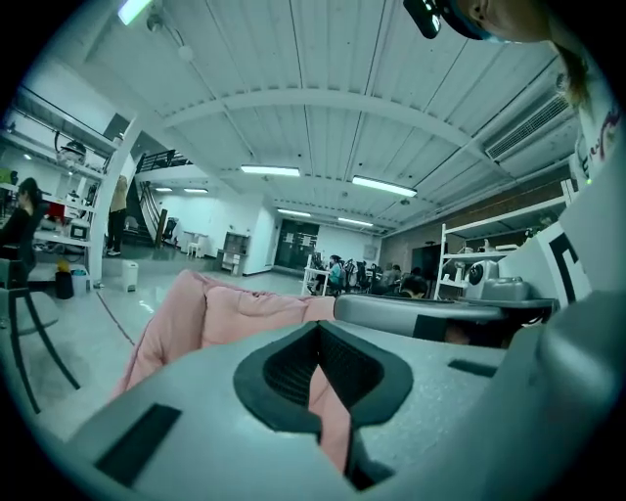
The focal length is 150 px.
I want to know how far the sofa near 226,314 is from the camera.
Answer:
Depth: 1.4 ft.
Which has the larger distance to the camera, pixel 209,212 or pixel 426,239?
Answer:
Pixel 209,212 is the farther one.
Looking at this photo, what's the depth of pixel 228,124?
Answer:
That's 6.1 ft.
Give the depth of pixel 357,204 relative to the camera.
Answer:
Somewhere near 14.4 ft.
